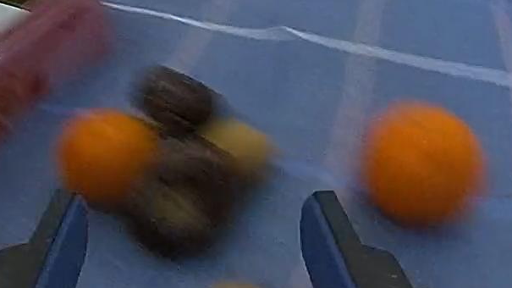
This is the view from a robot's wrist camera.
Measured in real life, the narrower of the dark wrinkled fruit near (177, 101) and the orange near (421, 158) is the dark wrinkled fruit.
Horizontal centring requires the orange near (421, 158) to move toward the left.
For it to be horizontally centred in the picture, the dark wrinkled fruit near (177, 101) would have to travel to the right.
Toward the dark wrinkled fruit near (177, 101), the orange near (421, 158) must move in the image in this vertical direction: up.
